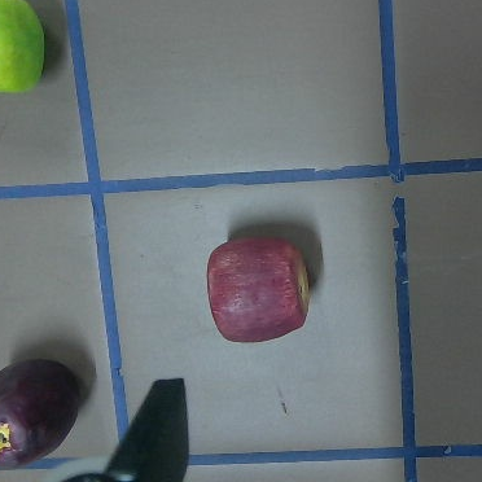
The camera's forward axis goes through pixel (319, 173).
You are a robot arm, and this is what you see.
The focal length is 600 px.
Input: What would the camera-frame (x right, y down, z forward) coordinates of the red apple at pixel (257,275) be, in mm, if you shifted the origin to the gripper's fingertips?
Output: (-56, 14, 262)
